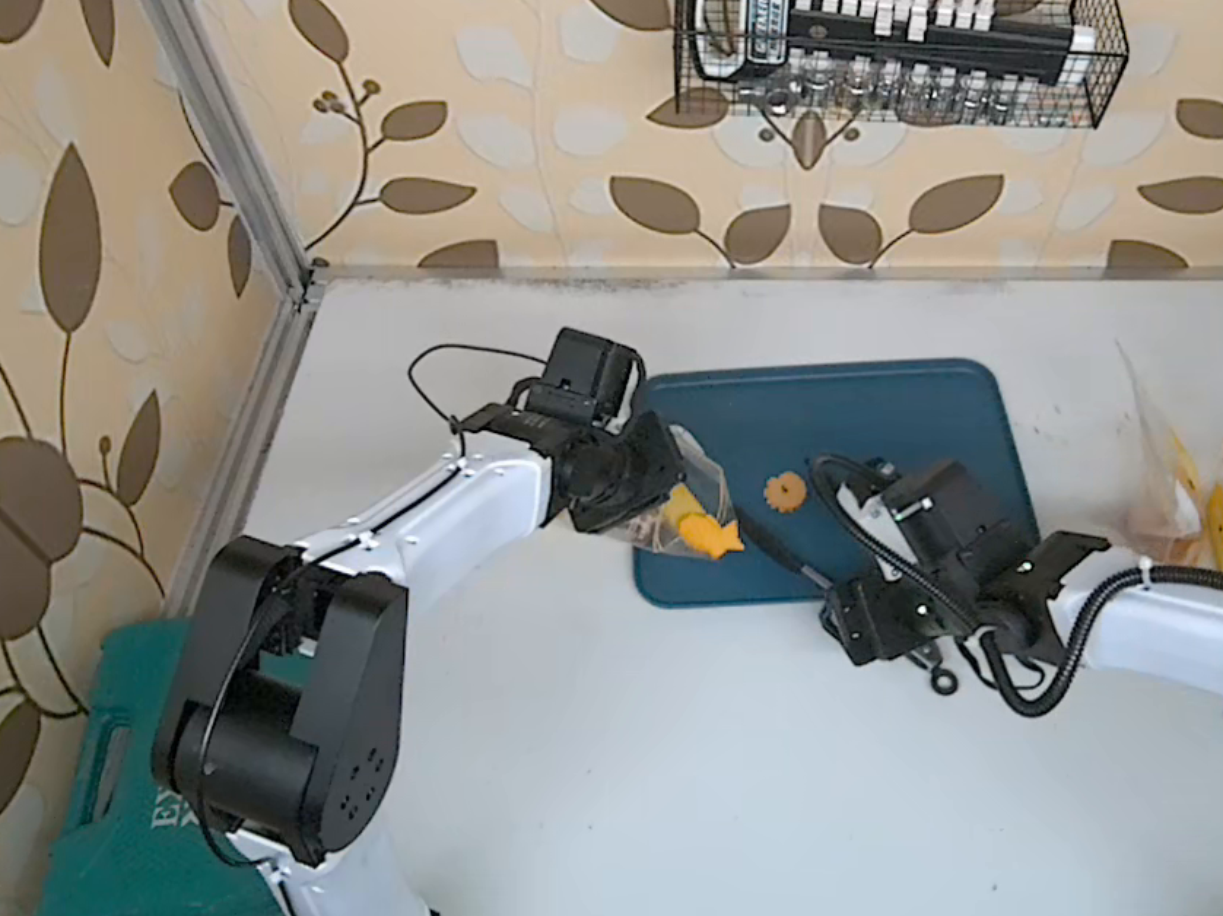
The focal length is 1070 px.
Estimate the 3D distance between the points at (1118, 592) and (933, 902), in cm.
34.3
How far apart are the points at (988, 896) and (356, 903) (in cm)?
48.5
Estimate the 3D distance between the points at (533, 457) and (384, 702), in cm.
19.1
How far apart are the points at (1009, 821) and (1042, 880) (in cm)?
5.0
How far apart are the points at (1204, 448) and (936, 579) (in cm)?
38.0
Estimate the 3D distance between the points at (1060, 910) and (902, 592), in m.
0.27
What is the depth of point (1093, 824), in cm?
84.1
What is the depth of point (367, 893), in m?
0.58
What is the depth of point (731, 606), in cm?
95.6
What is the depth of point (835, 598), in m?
0.83
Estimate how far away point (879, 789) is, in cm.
86.3
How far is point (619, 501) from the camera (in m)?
0.82
